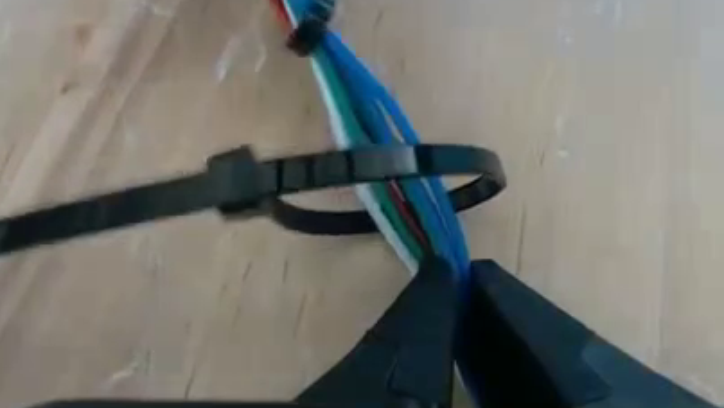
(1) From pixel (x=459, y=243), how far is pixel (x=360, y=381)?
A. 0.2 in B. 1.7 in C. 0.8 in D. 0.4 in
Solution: B
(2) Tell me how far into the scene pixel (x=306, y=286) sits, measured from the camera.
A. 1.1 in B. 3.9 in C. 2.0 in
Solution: B
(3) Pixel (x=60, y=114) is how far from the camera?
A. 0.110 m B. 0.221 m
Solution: A
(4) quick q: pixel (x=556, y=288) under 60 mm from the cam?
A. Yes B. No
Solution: B
